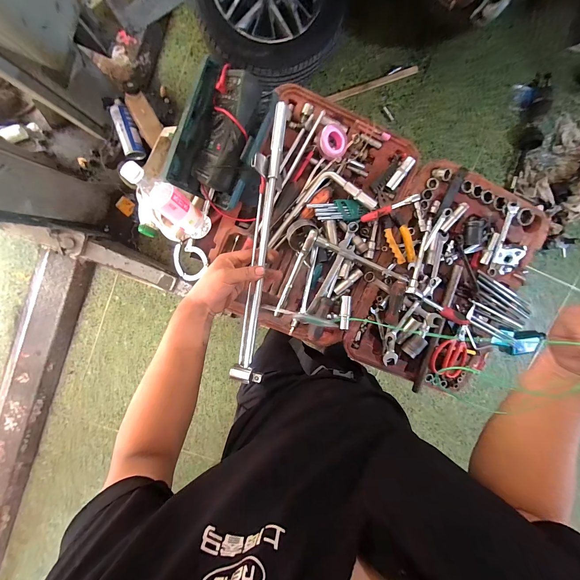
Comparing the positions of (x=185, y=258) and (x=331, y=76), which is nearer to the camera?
(x=185, y=258)

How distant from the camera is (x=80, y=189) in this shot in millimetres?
1079

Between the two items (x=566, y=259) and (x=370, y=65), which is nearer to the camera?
(x=370, y=65)

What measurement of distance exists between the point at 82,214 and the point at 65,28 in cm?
70.7

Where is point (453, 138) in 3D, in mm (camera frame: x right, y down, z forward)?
(839, -776, 1333)

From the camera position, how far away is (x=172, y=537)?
7.98 inches

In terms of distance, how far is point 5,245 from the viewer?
130.1 cm

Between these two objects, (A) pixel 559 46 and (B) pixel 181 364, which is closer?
(B) pixel 181 364

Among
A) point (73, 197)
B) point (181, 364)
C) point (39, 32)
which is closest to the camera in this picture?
point (181, 364)

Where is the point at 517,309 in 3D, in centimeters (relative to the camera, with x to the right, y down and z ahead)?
(56.8, 4.9, 65.1)

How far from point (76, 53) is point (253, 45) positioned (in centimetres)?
63.8

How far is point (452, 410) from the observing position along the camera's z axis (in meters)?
1.555

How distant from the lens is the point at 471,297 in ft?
2.052

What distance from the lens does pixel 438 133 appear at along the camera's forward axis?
1327 millimetres

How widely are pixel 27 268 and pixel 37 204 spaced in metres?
0.582

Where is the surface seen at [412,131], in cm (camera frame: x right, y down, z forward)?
(62.0, -79.9, 131.5)

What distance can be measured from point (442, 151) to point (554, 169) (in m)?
0.608

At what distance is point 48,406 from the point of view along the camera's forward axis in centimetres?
138.7

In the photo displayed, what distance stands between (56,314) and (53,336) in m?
0.115

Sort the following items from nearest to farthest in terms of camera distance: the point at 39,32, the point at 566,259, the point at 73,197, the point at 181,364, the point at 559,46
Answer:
the point at 181,364
the point at 39,32
the point at 73,197
the point at 559,46
the point at 566,259

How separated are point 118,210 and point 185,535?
1.455 metres

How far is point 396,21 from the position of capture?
120.7 centimetres

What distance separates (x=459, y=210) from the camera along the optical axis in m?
0.583
